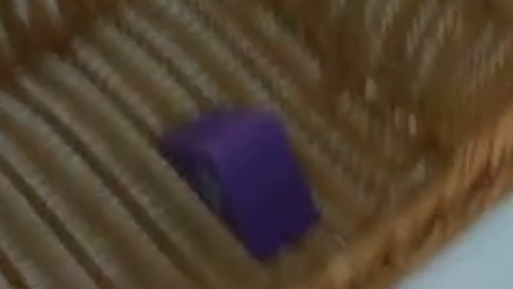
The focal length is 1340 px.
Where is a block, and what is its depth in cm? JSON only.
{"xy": [241, 170], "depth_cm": 55.2}
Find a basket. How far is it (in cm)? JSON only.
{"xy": [505, 36], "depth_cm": 51.9}
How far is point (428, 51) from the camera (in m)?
0.565
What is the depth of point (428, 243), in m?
0.460
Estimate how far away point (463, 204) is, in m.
0.467
